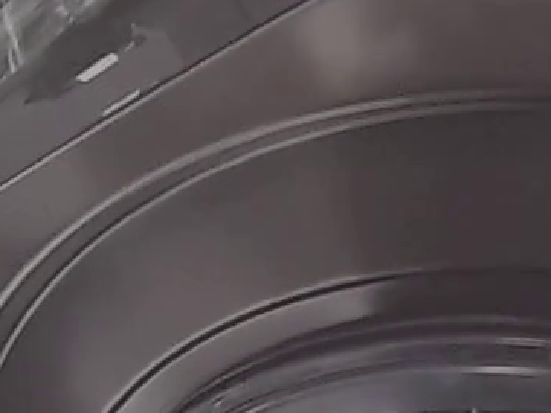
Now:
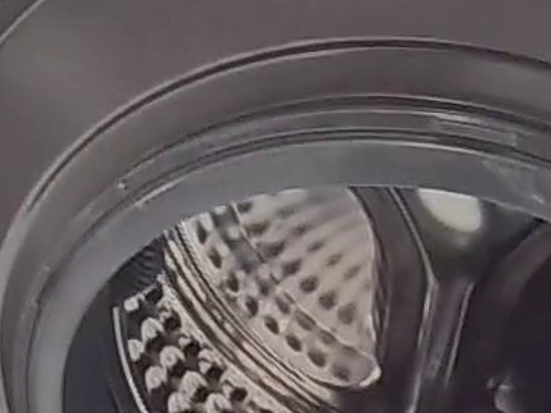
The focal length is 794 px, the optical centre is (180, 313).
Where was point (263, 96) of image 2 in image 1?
[367, 320]
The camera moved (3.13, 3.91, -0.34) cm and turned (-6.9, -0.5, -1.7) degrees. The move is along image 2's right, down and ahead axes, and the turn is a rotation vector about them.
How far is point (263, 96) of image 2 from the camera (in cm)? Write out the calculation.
Match in image 1: (367, 320)
Lens distortion: small
With the camera's turn undone = (367, 320) rotated by (6.9, 0.5, 1.7) degrees = (377, 230)
Disparity in y = 230 - 96 = 134 px
Pixels from centre = 230 - 313 = -83 px
Depth = (focal length * move down - pixels from centre * move ahead) / disparity = (794 * 3.91 - (-83) * (-0.34)) / 134 = (3104.54 - 28.22) / 134 = 3076.32 / 134 = 23.0 cm
